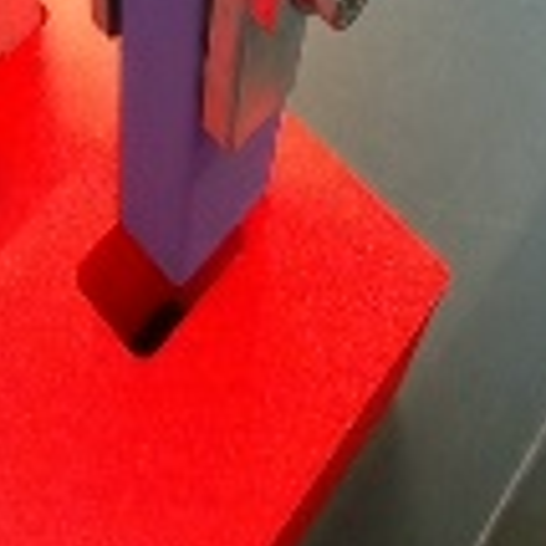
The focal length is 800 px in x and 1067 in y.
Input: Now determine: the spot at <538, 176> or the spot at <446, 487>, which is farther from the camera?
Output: The spot at <538, 176>
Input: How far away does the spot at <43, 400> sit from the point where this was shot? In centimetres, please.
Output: 16 centimeters
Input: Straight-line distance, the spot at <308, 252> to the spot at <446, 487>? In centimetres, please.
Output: 7 centimeters
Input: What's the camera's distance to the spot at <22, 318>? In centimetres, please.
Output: 17 centimeters
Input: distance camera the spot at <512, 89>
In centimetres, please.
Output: 28 centimeters
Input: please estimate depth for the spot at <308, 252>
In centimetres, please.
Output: 19 centimeters
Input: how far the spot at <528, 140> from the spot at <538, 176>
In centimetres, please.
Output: 1 centimeter
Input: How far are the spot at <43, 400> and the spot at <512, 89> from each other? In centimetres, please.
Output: 19 centimeters
